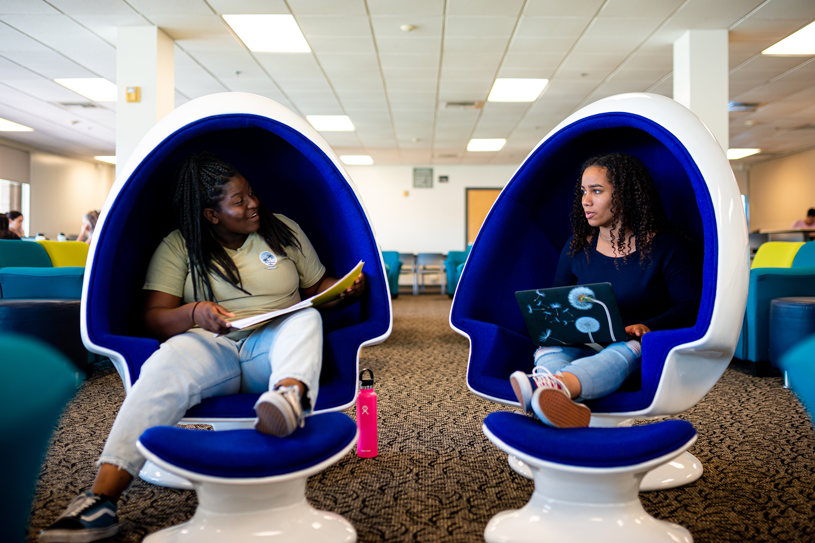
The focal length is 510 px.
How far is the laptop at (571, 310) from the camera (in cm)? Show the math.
Opposite edges: (524, 319), (619, 310)
True size: about 27.4 cm
Apparent size = sqrt((619 - 524)^2 + (319 - 310)^2) = 95 px
Depth = focal length * true size / apparent size = 510 * 27.4 / 95 = 147.1 cm
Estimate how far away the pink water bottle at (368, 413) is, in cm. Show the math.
Opposite edges: (366, 368), (367, 458)
True size: about 32.1 cm
Apparent size = sqrt((367 - 366)^2 + (458 - 368)^2) = 90 px
Depth = focal length * true size / apparent size = 510 * 32.1 / 90 = 181.9 cm
